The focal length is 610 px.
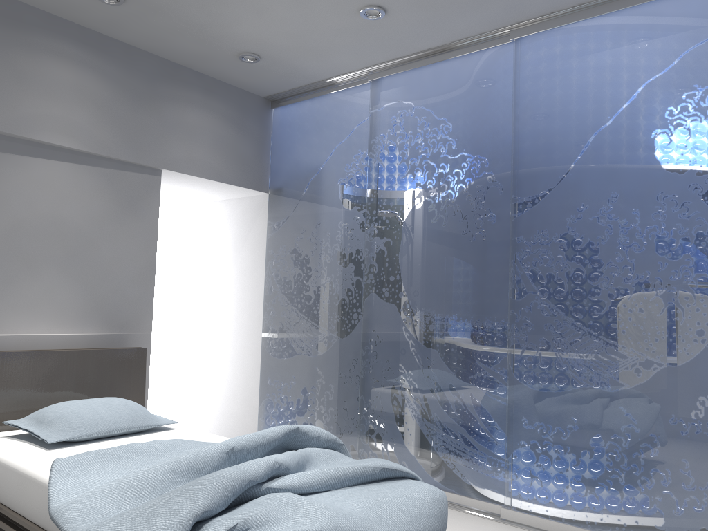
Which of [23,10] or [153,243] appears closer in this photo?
[23,10]

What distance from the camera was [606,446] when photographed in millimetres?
2994

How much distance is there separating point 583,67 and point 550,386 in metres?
1.68

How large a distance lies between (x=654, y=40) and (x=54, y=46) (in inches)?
128

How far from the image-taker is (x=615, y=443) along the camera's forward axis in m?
2.97

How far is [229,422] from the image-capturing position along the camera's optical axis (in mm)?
4969

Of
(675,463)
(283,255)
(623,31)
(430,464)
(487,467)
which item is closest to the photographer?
(675,463)

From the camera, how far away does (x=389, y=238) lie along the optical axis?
399 centimetres

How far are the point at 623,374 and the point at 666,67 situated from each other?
1493mm

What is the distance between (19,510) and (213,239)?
309 cm

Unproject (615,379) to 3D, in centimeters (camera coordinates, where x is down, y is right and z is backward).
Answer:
(56, 127, -299)

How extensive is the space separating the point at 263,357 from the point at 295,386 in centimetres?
40

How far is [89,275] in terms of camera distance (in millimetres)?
3751

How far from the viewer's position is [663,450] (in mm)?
2828

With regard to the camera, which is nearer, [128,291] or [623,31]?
[623,31]

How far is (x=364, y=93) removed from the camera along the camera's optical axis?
427 cm

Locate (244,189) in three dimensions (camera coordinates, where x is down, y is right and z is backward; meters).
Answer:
(-0.59, -0.84, -4.72)

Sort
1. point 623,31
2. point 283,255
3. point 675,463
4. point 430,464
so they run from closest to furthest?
point 675,463 → point 623,31 → point 430,464 → point 283,255

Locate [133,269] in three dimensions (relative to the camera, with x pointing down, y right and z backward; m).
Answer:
(0.03, -1.43, -3.97)

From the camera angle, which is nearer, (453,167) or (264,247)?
(453,167)

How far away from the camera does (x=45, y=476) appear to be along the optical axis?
2.37 m

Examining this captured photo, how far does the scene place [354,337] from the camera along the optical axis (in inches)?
163

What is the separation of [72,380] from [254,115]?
2386mm
